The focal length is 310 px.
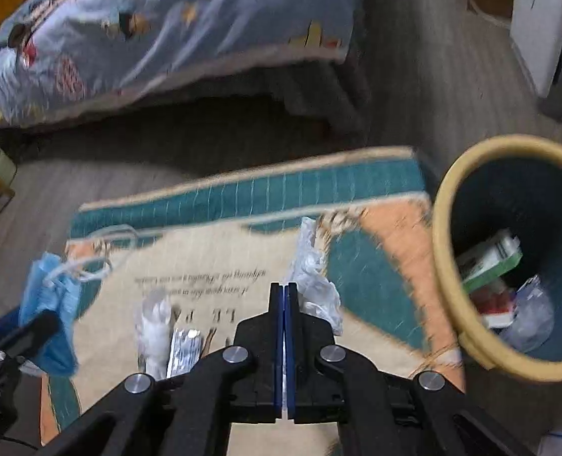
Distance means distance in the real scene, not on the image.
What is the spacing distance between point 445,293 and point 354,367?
0.189m

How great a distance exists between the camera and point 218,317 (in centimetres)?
30.1

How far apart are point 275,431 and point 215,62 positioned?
532mm

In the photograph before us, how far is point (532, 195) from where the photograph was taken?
295 millimetres

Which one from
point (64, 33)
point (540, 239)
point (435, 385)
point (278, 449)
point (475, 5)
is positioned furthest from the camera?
point (475, 5)

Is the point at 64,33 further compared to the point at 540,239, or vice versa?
the point at 64,33

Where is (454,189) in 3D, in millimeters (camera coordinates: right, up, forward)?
(166, 36, 262)

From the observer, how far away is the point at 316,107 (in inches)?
22.20

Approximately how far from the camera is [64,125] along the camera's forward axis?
101.2 cm

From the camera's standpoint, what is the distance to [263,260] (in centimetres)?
31.8

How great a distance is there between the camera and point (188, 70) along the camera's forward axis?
50.9 cm

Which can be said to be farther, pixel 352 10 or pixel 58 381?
pixel 352 10

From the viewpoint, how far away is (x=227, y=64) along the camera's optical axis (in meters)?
0.468

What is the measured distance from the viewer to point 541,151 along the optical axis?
253 millimetres

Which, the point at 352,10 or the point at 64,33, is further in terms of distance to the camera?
the point at 64,33

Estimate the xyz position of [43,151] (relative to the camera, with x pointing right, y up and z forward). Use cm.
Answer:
(-114.9, 36.1, 114.3)

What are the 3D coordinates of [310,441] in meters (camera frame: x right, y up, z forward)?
(0.025, -0.183, 0.219)

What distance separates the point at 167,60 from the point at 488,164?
567 millimetres

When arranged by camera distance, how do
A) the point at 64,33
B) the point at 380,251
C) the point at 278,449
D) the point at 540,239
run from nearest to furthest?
the point at 278,449 → the point at 380,251 → the point at 540,239 → the point at 64,33

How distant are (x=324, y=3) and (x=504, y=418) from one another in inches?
26.52

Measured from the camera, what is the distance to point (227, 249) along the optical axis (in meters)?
0.336

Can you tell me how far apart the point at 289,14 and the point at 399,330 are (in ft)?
1.314

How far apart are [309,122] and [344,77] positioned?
0.143 metres
